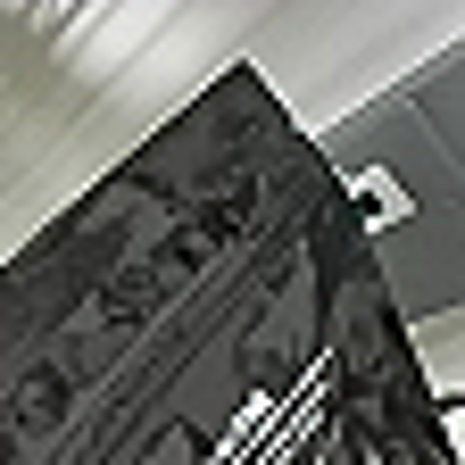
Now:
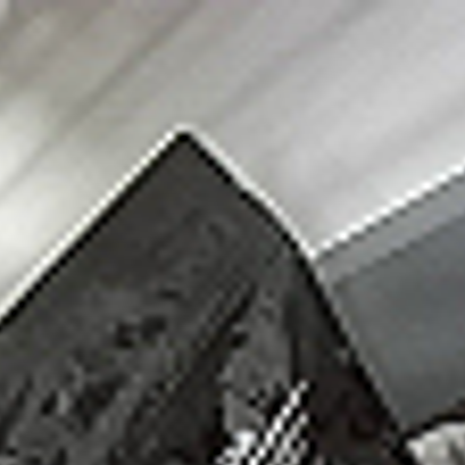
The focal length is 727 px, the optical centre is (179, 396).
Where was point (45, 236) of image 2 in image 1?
[202, 61]
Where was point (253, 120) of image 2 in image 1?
out of view
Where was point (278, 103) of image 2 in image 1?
out of view
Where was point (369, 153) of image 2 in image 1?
out of view
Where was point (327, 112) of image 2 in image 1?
out of view
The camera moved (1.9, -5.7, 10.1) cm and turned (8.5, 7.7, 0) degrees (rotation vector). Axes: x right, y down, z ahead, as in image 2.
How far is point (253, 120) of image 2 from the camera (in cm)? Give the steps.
In image 1: out of view, so can't triangulate
Depth by eye ≈ 26.4 cm
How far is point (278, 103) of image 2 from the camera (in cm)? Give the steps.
In image 1: out of view, so can't triangulate
Depth by eye ≈ 25.7 cm
